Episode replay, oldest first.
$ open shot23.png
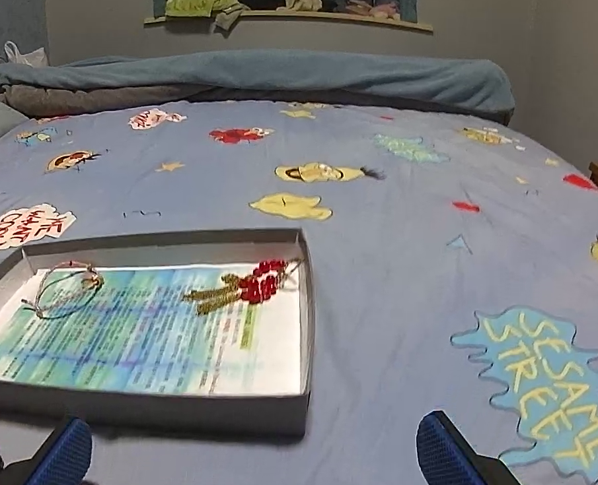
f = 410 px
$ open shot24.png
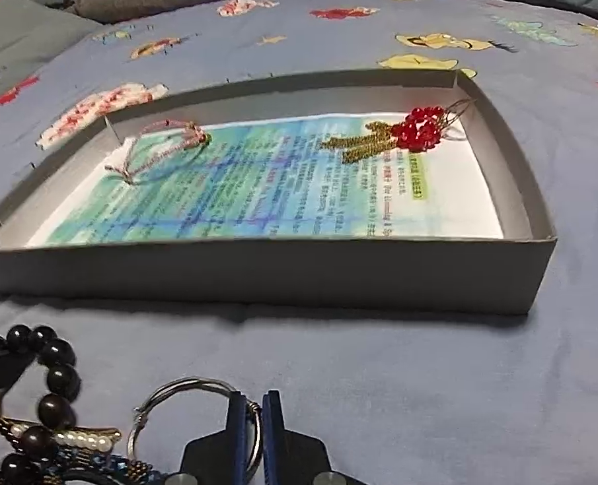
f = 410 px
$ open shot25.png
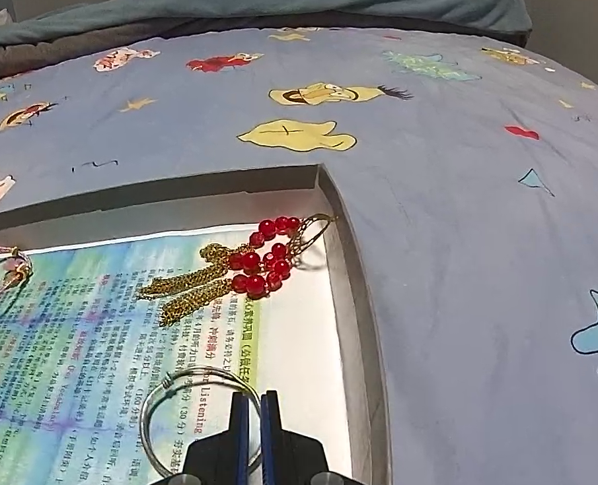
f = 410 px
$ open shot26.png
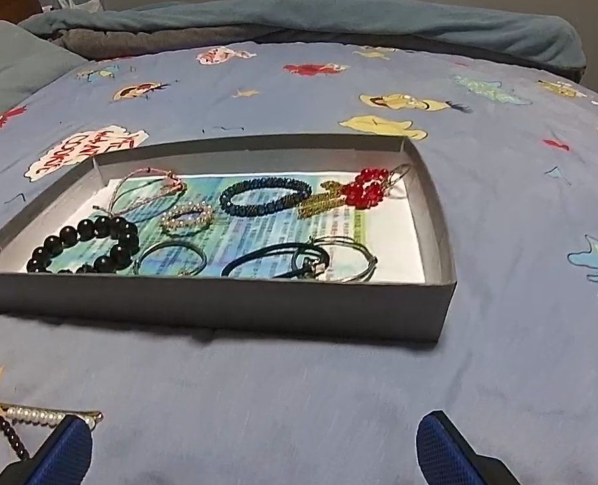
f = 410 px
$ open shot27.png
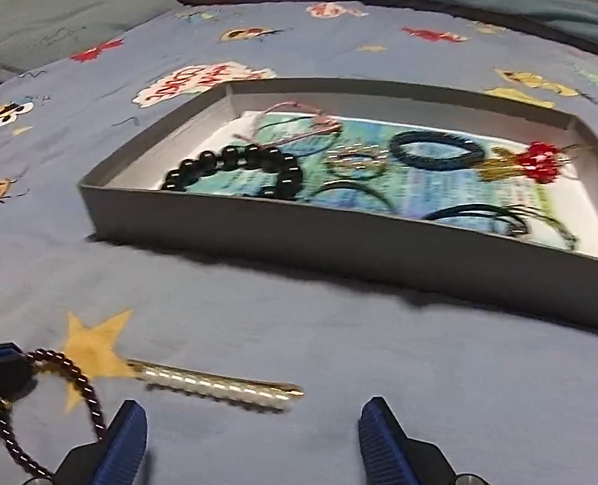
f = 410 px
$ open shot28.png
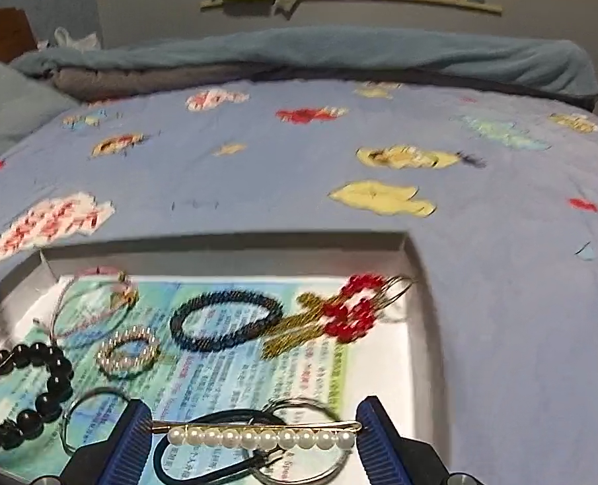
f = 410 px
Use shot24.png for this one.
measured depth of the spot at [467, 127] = 24.2 cm.
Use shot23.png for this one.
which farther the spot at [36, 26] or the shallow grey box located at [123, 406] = The spot at [36, 26].
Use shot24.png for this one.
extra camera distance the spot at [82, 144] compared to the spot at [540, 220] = 16.6 cm.
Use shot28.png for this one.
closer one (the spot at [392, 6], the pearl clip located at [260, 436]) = The pearl clip located at [260, 436].
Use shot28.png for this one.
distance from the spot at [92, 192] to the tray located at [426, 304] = 44.1 cm.
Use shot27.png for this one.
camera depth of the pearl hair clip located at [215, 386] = 13.0 cm.
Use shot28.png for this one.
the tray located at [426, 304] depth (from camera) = 19.3 cm.
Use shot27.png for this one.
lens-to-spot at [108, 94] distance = 44.6 cm.
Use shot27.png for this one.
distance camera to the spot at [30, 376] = 13.8 cm.
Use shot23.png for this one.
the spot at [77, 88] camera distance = 109.7 cm.
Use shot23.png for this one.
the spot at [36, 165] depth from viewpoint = 69.5 cm.
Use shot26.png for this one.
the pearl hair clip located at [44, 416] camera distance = 15.0 cm.
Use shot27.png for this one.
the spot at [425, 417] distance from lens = 11.5 cm.
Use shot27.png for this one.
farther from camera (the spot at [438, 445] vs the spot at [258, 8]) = The spot at [258, 8].
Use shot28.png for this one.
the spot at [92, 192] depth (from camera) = 47.3 cm.
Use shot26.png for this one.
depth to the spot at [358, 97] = 56.3 cm.
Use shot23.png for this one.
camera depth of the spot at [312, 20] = 204.7 cm.
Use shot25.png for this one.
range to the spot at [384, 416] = 9.7 cm.
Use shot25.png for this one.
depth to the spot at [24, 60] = 87.2 cm.
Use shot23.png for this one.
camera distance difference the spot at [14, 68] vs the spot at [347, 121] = 17.2 cm.
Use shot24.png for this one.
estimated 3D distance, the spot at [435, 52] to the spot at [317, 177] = 30.3 cm.
